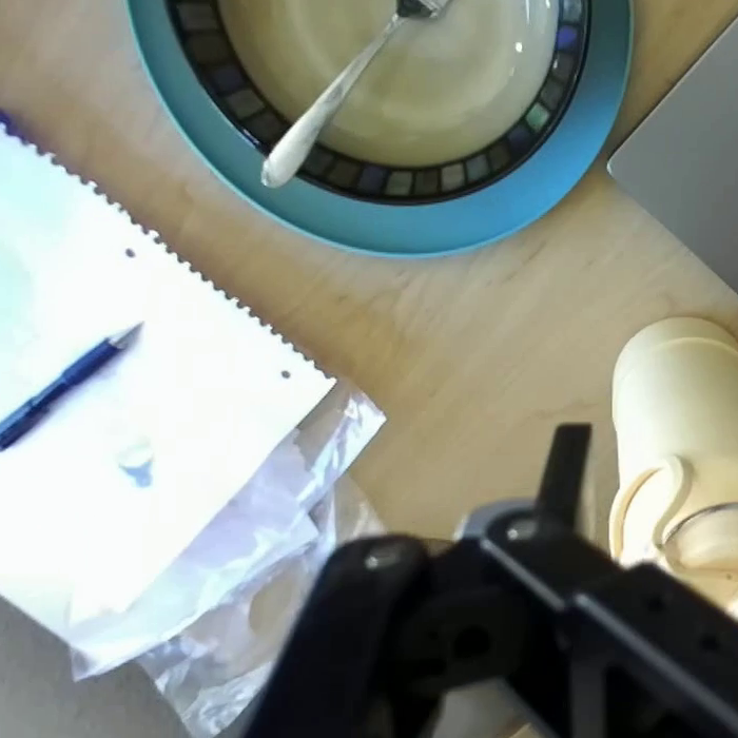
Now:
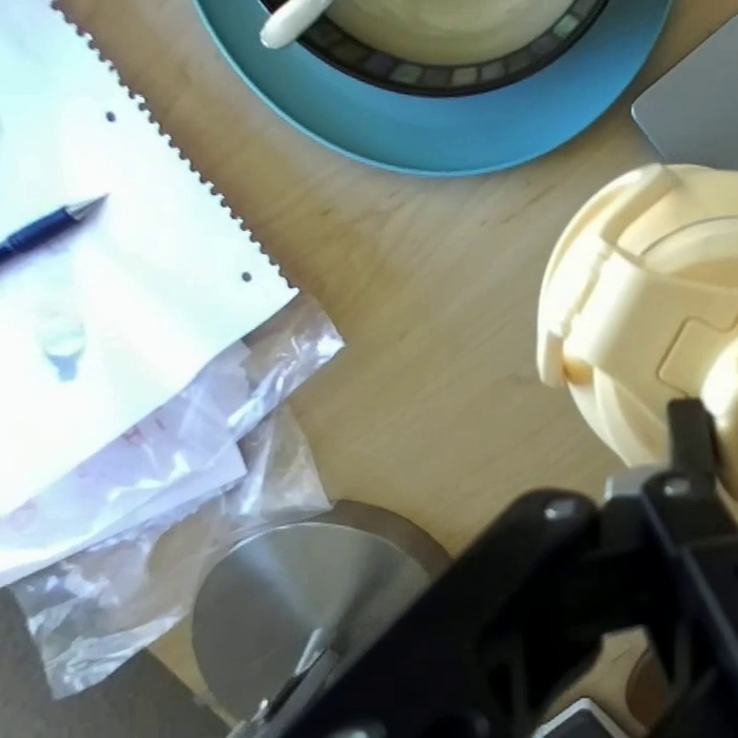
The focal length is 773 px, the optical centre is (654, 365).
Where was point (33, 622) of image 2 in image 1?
[159, 682]
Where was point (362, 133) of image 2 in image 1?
[362, 227]
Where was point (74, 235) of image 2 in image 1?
[120, 360]
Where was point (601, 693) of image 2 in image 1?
hidden
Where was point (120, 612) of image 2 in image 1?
[234, 663]
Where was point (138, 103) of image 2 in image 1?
[153, 238]
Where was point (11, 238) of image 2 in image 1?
[65, 374]
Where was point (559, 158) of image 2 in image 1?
[547, 217]
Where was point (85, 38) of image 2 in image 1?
[90, 186]
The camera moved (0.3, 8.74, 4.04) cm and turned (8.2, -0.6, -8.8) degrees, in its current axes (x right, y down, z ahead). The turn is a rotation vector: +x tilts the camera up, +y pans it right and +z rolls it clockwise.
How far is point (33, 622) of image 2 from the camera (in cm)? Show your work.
Match in image 1: (159, 682)
Lens distortion: small
Corrected for the turn = (159, 682) rotated by (-8.2, 0.6, 8.8) degrees = (85, 730)
Parallax in y = 730 - 622 = 108 px
Pixels from centre = 730 - 365 = 365 px
Depth = (focal length * move down - pixels from centre * move ahead) / parallax = (773 * 8.74 - 365 * 4.04) / 108 = (6756.02 - 1474.6) / 108 = 5281.42 / 108 = 48.9 cm
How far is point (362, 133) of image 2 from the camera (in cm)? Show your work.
Match in image 1: (362, 227)
Lens distortion: small
Corrected for the turn = (362, 227) rotated by (-8.2, 0.6, 8.8) degrees = (392, 298)
Parallax in y = 298 - 133 = 165 px
Pixels from centre = 298 - 365 = -67 px
Depth = (focal length * move down - pixels from centre * move ahead) / parallax = (773 * 8.74 - (-67) * 4.04) / 165 = (6756.02 - (-270.68)) / 165 = 7026.7 / 165 = 42.6 cm
